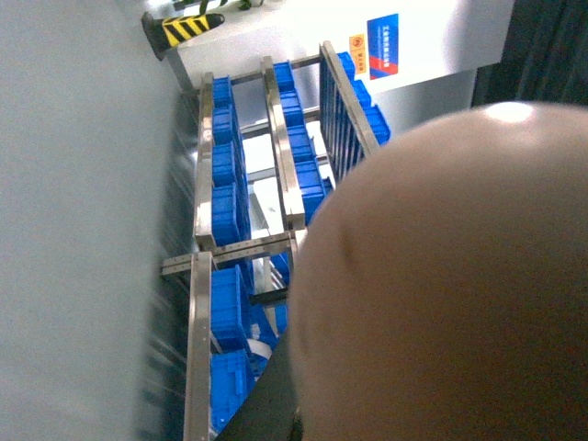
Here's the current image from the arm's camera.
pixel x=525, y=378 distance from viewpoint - 5.4 cm
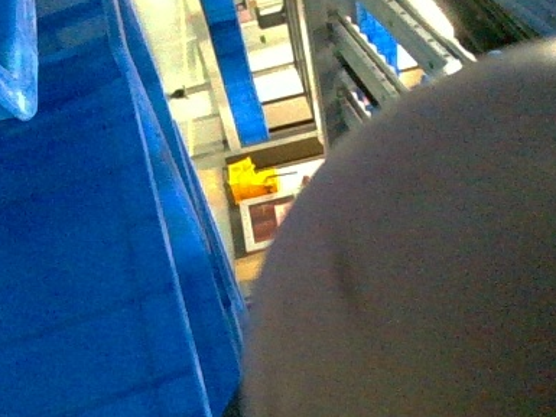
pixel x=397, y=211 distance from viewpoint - 6.6 cm
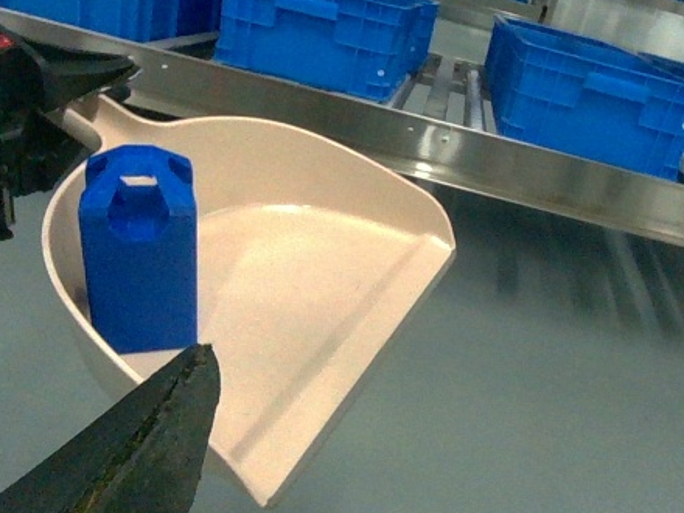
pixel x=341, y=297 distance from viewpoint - 35.8 cm
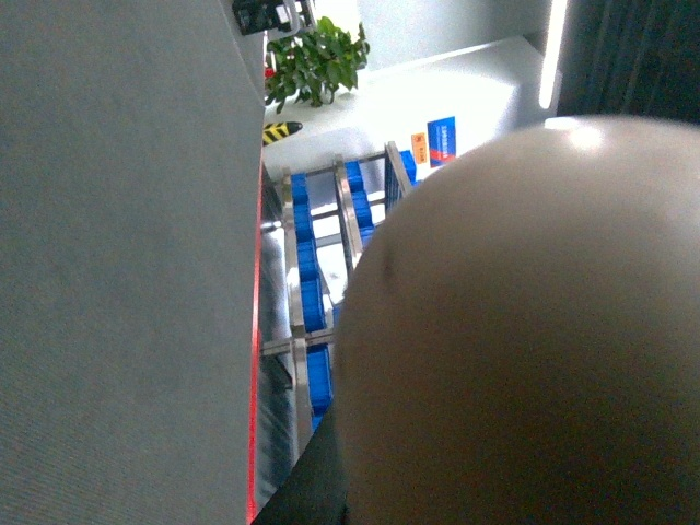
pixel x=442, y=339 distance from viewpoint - 6.6 cm
